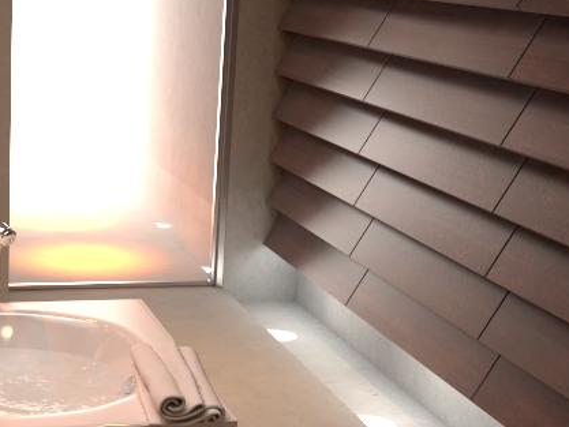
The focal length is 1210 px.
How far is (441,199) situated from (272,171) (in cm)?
152

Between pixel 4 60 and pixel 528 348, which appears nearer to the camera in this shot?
pixel 528 348

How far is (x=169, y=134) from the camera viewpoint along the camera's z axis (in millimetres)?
5177

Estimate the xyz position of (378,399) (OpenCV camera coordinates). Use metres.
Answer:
(0.34, 0.66, 4.32)

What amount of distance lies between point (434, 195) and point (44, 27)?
1.87 m

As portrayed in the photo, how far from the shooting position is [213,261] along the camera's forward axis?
5361 mm

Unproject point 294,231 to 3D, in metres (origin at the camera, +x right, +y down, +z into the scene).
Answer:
(0.04, 0.08, 5.18)

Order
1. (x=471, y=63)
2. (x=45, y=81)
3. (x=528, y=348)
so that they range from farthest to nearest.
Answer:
(x=45, y=81)
(x=471, y=63)
(x=528, y=348)

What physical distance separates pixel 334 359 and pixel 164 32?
1542 mm

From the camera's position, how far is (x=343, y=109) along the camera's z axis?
467 centimetres

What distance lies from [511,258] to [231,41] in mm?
2087

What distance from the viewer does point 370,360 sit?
15.5ft

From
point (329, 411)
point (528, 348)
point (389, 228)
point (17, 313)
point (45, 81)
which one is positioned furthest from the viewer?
point (45, 81)

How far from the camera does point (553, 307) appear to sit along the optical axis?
3.18 m

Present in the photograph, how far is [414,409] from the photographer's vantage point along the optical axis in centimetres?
424

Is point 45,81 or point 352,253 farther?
point 45,81

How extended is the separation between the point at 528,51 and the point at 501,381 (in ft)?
3.08

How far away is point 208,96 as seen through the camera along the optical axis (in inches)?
205

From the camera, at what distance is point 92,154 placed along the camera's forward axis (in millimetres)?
5082

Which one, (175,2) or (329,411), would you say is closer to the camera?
(329,411)

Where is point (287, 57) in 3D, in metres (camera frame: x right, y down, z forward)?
(0.01, -0.66, 5.18)

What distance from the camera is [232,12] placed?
5.13 meters

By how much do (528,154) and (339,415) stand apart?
45.0 inches
